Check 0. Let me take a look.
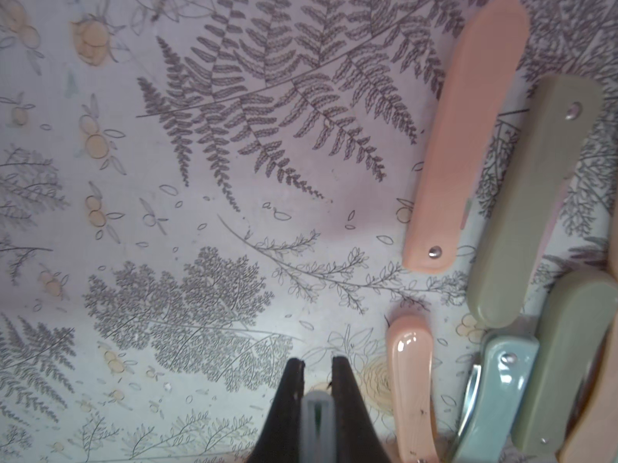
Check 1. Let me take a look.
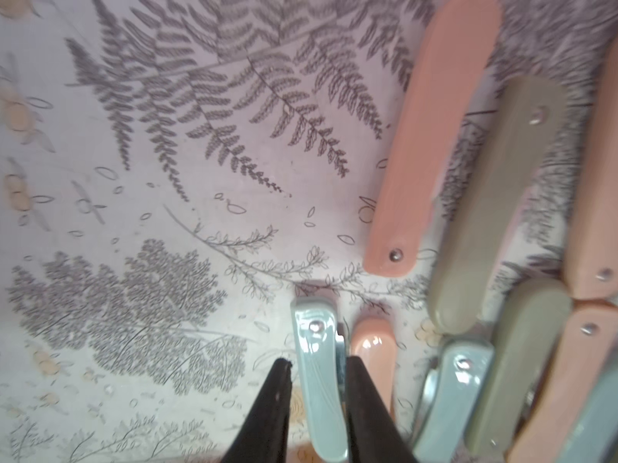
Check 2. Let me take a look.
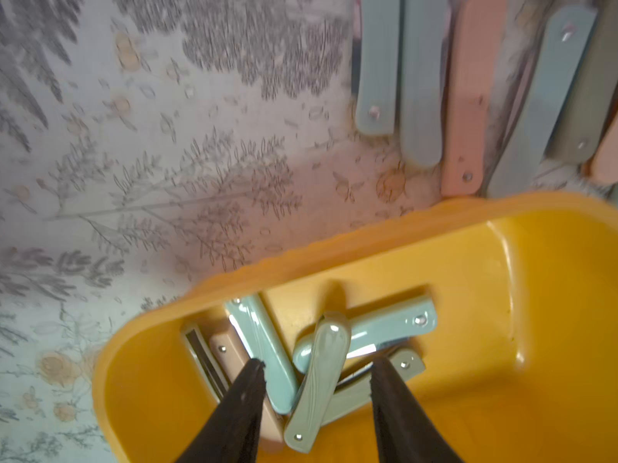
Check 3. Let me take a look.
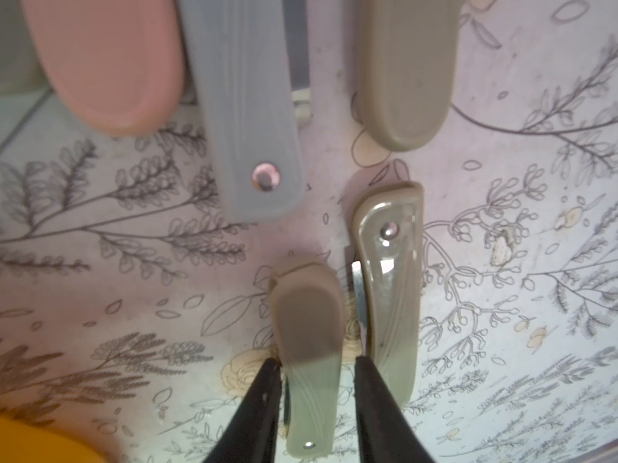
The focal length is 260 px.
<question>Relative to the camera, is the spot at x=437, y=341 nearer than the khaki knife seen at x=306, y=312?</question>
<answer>No.</answer>
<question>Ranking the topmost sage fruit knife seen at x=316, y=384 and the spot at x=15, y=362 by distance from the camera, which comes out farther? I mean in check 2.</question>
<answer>The spot at x=15, y=362.</answer>
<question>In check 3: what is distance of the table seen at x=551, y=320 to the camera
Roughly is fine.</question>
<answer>5 in.</answer>
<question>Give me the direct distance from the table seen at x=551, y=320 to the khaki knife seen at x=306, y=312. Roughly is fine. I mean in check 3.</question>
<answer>5 in.</answer>
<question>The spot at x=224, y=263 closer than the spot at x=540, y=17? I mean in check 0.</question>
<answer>No.</answer>
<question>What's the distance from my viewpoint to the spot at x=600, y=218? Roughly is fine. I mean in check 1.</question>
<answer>4 in.</answer>
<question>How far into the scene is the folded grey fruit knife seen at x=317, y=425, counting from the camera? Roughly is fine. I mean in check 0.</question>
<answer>3 in.</answer>
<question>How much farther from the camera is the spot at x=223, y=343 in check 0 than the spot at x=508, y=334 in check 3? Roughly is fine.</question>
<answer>1 in.</answer>
